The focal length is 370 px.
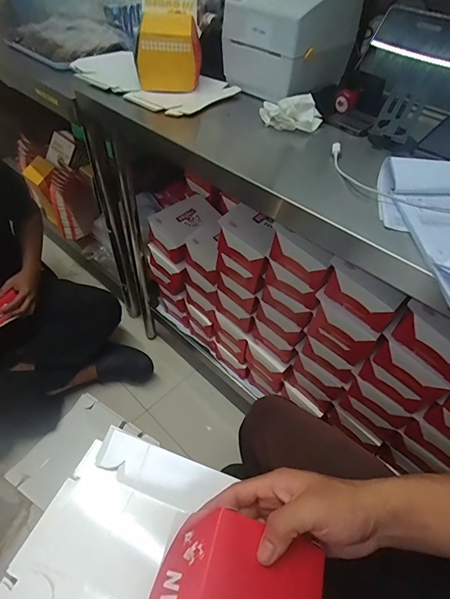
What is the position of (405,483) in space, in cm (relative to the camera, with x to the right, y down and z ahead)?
(16.4, 16.6, 33.5)

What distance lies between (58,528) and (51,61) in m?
0.906

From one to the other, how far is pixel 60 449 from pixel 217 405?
468mm

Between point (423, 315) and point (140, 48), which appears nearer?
point (423, 315)

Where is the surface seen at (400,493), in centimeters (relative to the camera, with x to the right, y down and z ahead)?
(15.7, 17.3, 33.1)

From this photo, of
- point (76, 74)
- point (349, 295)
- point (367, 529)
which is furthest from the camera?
point (76, 74)

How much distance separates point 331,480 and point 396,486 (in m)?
0.061

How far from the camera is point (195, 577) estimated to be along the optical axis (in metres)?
0.285

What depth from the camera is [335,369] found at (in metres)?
0.733

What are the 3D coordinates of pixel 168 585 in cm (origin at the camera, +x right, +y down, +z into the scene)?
(-4.5, 22.8, 29.5)

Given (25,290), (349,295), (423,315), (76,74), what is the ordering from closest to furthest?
(423,315) → (349,295) → (76,74) → (25,290)

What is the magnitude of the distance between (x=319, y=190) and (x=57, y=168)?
1.009 meters

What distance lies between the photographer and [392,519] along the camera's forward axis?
1.059ft

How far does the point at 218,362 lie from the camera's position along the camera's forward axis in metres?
1.055

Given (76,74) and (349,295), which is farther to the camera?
(76,74)

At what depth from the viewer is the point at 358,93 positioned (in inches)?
25.02

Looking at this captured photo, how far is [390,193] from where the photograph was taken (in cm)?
48.9

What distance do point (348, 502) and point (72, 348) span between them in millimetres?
972

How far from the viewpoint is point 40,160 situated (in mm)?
1303

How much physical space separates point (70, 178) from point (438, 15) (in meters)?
1.071

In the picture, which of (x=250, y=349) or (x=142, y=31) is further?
(x=250, y=349)

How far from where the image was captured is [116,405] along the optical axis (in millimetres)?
1127

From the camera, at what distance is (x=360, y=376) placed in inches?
26.67
